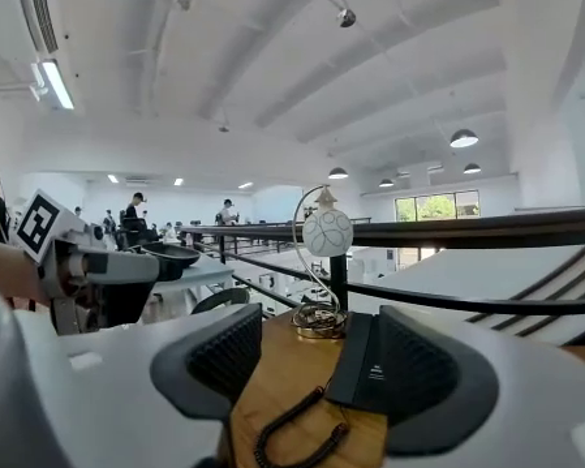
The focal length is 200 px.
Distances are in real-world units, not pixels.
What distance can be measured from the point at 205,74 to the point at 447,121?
575.3cm

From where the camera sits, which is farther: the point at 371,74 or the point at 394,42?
the point at 371,74

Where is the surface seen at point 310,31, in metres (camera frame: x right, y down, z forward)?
(0.184, -3.128, 2.174)

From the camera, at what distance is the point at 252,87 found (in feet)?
11.61

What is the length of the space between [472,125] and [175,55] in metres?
6.79

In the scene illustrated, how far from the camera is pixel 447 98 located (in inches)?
116.22

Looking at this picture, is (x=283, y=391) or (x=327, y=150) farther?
(x=327, y=150)

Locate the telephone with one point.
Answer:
(355, 369)

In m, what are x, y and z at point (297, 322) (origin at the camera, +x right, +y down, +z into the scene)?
(0.012, 0.270, 0.584)

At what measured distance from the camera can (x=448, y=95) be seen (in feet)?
9.41

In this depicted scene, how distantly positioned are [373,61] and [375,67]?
142 millimetres

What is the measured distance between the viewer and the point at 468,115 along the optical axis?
3.19 metres

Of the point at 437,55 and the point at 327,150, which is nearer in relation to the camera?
the point at 437,55

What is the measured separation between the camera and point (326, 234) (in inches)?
19.37

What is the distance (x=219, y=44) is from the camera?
7.680 feet

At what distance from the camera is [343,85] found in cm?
337.1

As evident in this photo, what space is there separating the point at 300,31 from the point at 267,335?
378.7 cm

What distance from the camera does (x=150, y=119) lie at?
3.96 m
